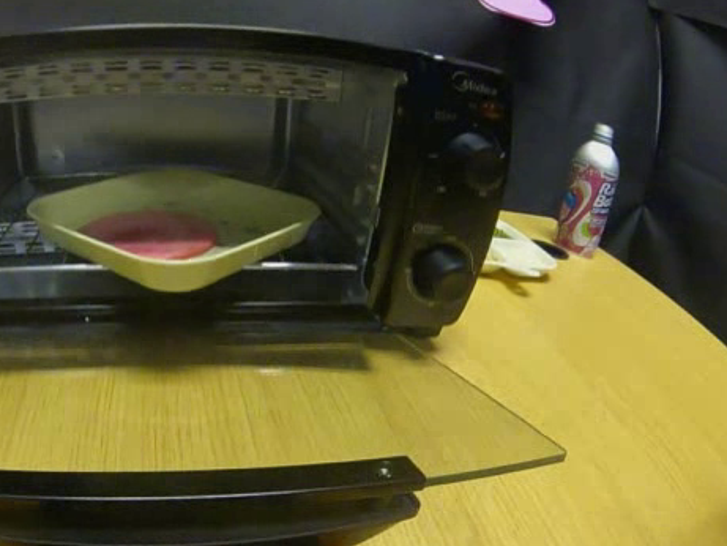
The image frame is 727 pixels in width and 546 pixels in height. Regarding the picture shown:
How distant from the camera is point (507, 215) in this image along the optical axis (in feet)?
2.344

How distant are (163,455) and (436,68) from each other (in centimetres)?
25.0

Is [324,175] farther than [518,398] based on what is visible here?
Yes

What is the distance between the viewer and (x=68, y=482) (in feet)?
0.283

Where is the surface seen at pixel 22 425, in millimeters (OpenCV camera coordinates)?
(-158, 80, 187)

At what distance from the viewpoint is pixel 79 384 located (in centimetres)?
22.4

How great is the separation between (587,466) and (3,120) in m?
0.473

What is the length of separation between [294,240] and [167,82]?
13.1 centimetres

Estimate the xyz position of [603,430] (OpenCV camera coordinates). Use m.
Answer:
(0.165, 0.101, 0.290)

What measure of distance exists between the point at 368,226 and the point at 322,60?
0.106 metres

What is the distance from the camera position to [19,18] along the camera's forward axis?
467 mm

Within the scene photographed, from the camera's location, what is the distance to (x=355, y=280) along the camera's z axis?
11.54 inches

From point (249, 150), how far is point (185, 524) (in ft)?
1.365

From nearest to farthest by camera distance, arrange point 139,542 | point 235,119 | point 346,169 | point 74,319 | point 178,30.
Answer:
1. point 139,542
2. point 178,30
3. point 74,319
4. point 346,169
5. point 235,119

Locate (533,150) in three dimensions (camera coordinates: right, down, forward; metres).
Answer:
(0.324, -0.255, 0.866)

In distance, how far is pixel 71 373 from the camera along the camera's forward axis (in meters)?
0.231

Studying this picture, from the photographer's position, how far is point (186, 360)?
0.862ft

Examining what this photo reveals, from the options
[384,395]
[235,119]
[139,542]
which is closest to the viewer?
[139,542]

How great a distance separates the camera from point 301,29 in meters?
0.639

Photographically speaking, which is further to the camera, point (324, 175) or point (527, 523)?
point (324, 175)

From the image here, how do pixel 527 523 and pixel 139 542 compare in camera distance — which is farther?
pixel 527 523

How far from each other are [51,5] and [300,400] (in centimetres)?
63.2

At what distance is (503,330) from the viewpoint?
0.379m
